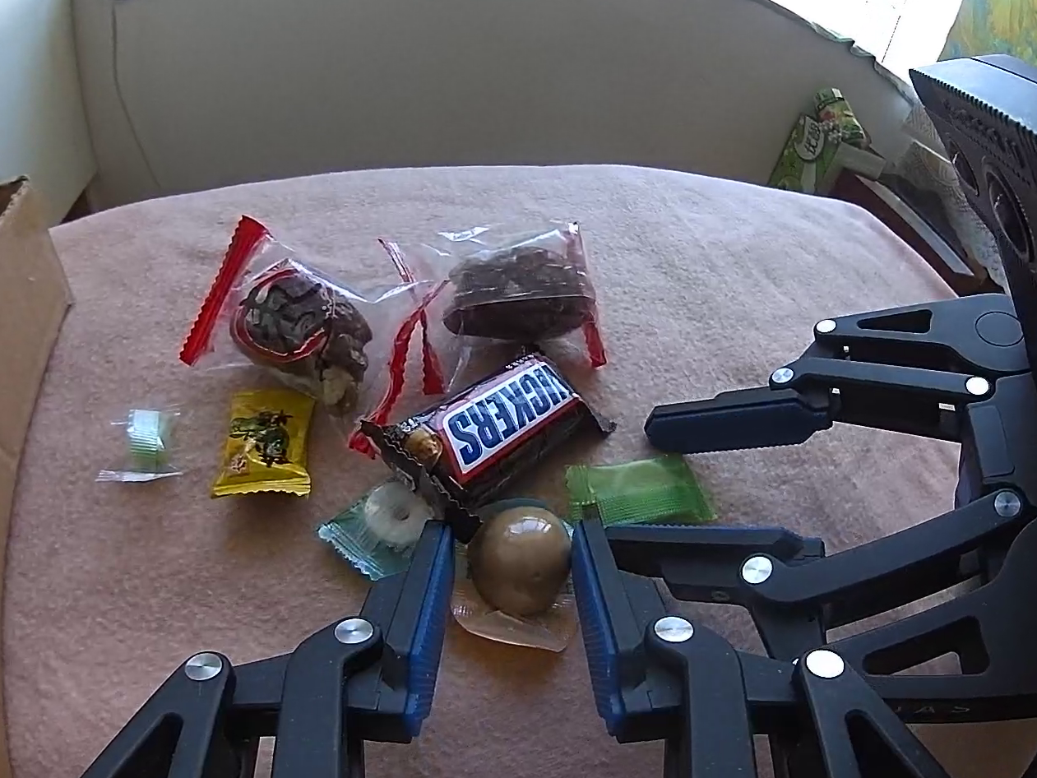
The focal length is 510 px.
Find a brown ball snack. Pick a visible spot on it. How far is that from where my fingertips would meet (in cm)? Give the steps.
Where the fingertips would meet: pixel (512, 538), depth ≈ 13.1 cm
Brown ball snack: pixel (520, 547), depth ≈ 11.8 cm
Ahead = object depth − fingertip depth = 11.8 − 13.1 = -1.3 cm
Right of the fingertips ≈ 0.2 cm
Down from the fingertips ≈ -0.1 cm
Distance = √(ahead² + right² + down²) = √((-1.3)² + 0.2² + (-0.1)²) = 1.3 cm
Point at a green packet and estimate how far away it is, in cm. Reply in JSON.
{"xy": [644, 491], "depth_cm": 15.1}
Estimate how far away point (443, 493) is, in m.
0.118
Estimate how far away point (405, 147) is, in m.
0.622
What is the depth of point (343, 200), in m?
0.228
